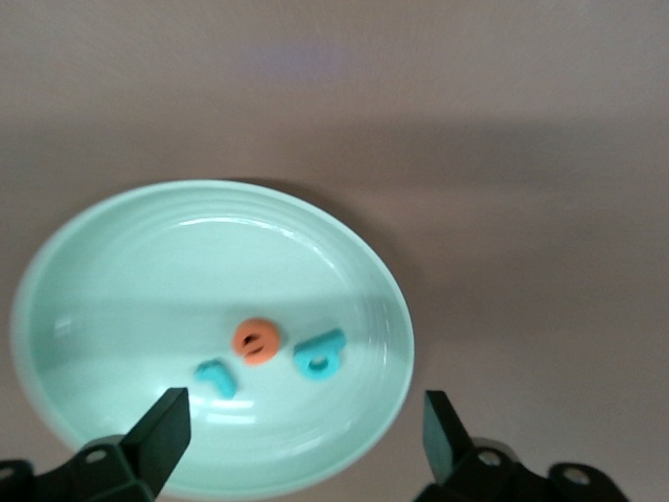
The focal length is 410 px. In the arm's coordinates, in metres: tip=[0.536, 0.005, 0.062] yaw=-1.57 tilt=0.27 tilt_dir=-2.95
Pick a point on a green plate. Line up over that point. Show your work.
Green plate: at (127, 251)
Where the gripper would land: (309, 317)
Offset right in the picture ≈ -0.090 m
Offset up in the picture ≈ 0.044 m
Picture right, in the arm's axes = (cos(yaw), sin(yaw)) = (cos(-1.57), sin(-1.57)) = (0.001, -1.000)
Picture up, in the arm's axes = (-sin(yaw), cos(yaw)) = (1.000, 0.001)
Move = offset right · picture right + offset up · picture up = -0.090 · (0.001, -1.000) + 0.044 · (1.000, 0.001) = (0.044, 0.090) m
Goal = tip + move = (0.536, 0.005) + (0.044, 0.090) = (0.580, 0.095) m
Length of the move = √(0.044² + 0.090²) = 0.100 m
Already lined up (within 0.02 m)? 0.100 ≥ 0.02, so no
